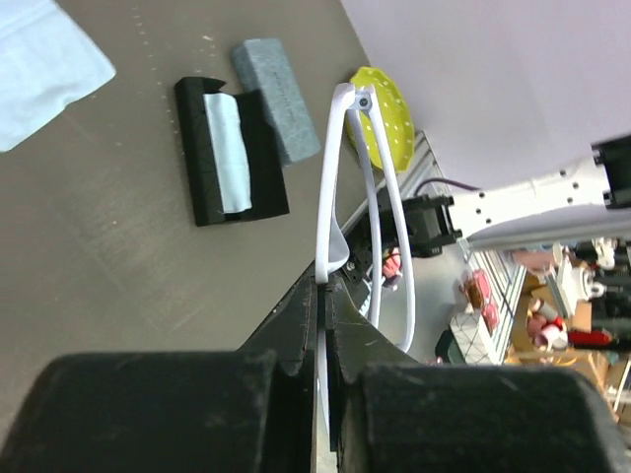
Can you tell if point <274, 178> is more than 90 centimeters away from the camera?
no

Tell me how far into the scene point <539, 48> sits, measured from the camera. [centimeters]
Point <539, 48> sits about 62.1 centimeters away.

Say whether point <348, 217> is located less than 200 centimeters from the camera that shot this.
yes

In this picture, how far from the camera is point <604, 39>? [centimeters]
It's about 57.3 centimeters away.

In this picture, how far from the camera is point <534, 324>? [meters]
About 2.999 meters from the camera.

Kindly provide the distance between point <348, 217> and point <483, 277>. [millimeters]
Around 450 millimeters.

